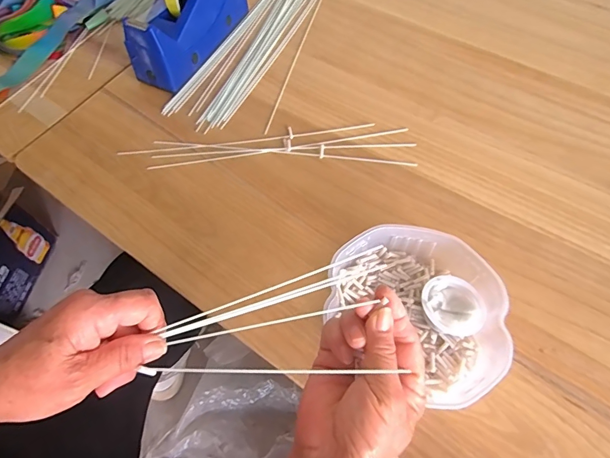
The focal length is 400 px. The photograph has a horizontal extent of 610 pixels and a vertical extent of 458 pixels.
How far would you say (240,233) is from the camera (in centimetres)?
43.7

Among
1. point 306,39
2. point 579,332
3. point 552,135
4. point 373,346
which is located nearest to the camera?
point 373,346

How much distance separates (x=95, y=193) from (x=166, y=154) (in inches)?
3.81

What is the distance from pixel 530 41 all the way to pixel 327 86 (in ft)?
1.013

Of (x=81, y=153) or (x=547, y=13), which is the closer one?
(x=81, y=153)

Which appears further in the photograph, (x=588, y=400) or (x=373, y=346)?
(x=588, y=400)

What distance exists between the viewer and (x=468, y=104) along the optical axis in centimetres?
52.8

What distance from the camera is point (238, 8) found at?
22.51 inches

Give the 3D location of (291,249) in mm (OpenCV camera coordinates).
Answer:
(-16, 22, 441)

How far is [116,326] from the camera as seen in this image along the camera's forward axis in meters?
0.251

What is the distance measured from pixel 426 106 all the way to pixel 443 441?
0.386 m

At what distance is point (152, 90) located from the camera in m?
0.533

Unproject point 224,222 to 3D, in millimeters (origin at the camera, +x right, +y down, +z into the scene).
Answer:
(-92, -8, 442)

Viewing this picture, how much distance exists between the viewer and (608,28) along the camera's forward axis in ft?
1.972

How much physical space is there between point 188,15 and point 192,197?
0.789ft

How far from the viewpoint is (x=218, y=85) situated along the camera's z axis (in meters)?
0.537

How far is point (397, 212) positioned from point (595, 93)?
1.063 feet

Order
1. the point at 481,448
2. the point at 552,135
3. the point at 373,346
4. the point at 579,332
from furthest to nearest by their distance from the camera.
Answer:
the point at 552,135
the point at 579,332
the point at 481,448
the point at 373,346

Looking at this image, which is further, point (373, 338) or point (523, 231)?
point (523, 231)

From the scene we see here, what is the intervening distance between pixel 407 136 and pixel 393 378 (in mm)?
332

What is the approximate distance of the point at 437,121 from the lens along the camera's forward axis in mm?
519

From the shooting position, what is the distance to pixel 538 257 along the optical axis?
43.8 centimetres

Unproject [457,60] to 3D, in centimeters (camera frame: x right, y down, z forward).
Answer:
(21.2, -23.7, 56.7)
